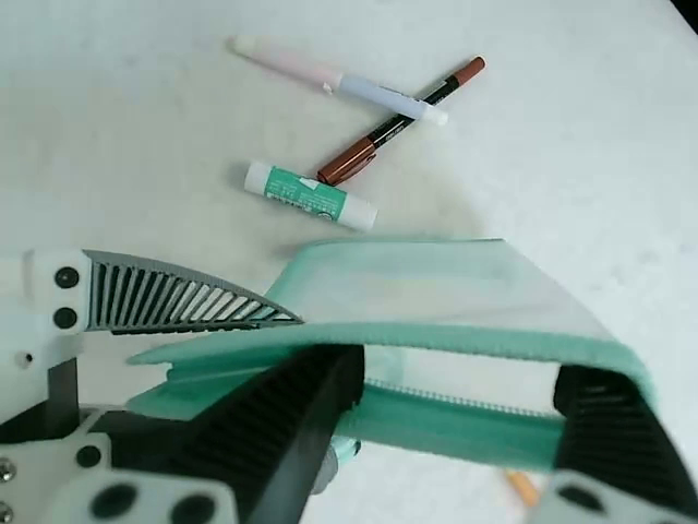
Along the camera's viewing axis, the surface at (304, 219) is 289 mm out.
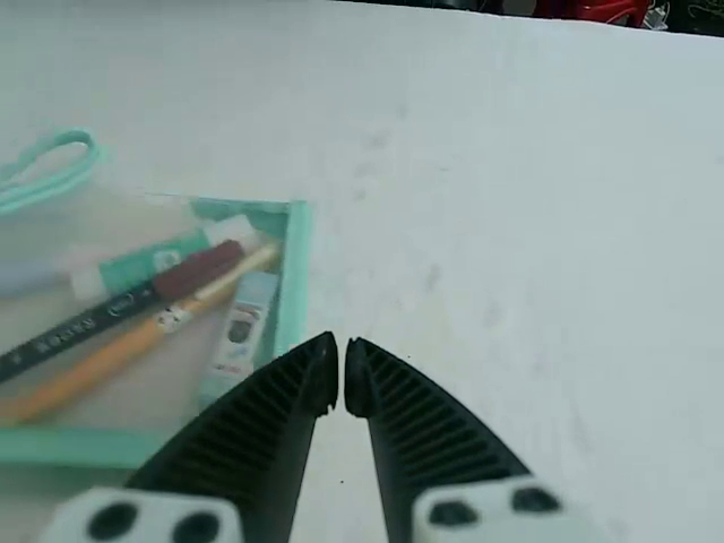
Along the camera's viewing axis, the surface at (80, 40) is 343 mm out.
